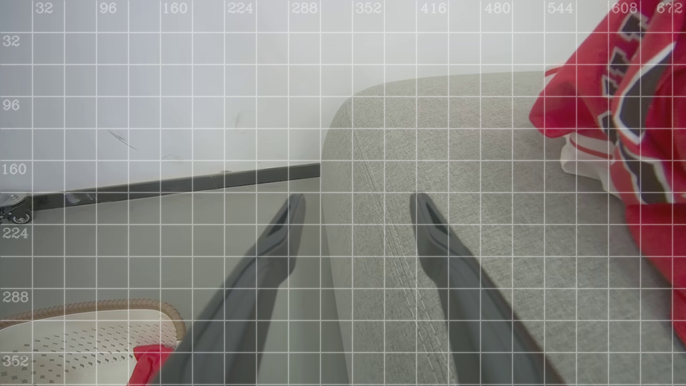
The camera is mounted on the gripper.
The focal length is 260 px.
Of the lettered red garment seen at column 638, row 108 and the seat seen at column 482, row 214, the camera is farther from the seat.
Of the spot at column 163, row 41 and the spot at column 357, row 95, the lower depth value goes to the spot at column 357, row 95.
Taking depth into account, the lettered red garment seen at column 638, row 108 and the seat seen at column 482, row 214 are 4.0 in apart.
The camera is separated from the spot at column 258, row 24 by 20.5 in.
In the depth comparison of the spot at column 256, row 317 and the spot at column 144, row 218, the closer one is the spot at column 256, row 317.
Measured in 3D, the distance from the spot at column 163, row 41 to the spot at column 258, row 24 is 7.6 in.
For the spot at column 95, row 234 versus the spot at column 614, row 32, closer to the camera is the spot at column 614, row 32.
